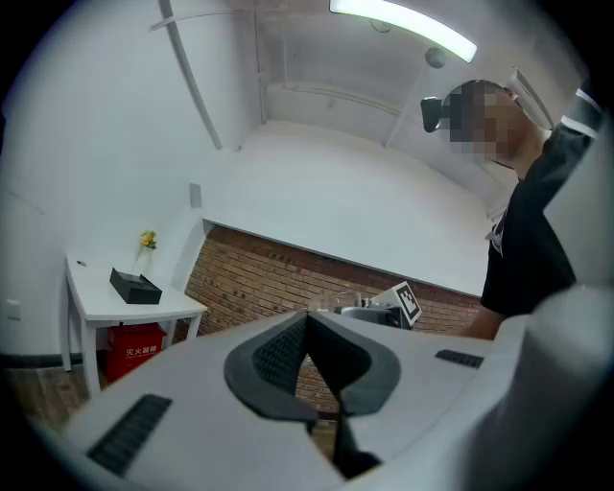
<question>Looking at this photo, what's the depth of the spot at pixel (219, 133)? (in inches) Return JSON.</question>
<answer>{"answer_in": 40.9}</answer>
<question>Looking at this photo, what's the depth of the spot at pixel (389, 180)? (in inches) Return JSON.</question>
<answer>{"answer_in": 53.9}</answer>
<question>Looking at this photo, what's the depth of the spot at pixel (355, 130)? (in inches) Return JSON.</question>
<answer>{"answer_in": 59.5}</answer>
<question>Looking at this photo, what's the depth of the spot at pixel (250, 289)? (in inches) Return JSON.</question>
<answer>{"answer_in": 44.0}</answer>
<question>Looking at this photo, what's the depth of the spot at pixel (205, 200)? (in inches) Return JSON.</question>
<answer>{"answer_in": 44.0}</answer>
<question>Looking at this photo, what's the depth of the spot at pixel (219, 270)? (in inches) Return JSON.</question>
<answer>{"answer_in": 45.0}</answer>
